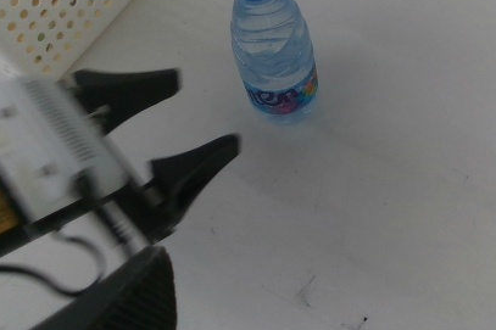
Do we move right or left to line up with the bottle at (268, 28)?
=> Left.
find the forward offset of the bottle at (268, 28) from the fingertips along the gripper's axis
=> About 12 in.
